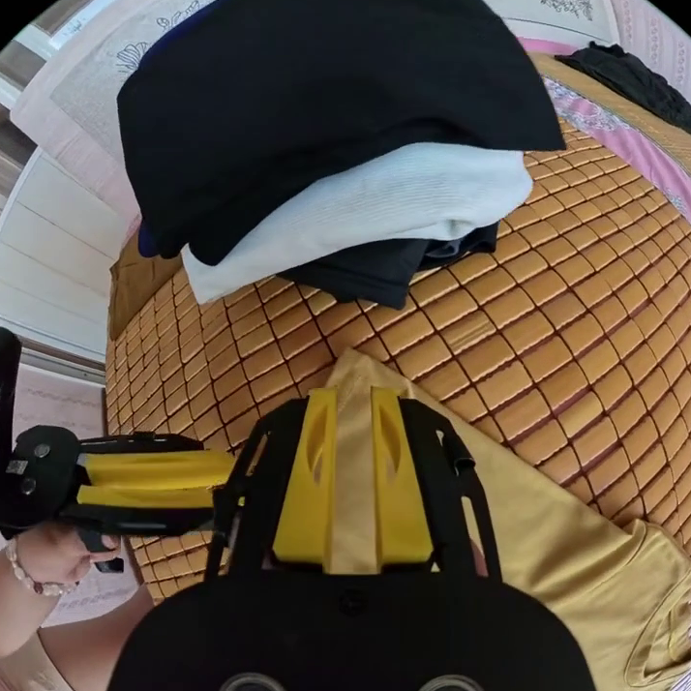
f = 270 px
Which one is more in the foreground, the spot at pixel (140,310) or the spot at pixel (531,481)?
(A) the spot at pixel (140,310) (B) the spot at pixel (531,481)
B
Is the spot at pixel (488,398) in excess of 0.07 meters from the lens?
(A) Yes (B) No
A
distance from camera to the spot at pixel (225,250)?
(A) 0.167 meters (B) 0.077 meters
A
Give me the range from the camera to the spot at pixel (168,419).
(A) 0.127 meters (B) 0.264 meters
B
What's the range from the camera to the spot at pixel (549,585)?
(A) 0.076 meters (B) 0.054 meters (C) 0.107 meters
C
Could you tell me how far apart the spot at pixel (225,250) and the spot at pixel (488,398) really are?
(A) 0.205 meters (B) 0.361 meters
A
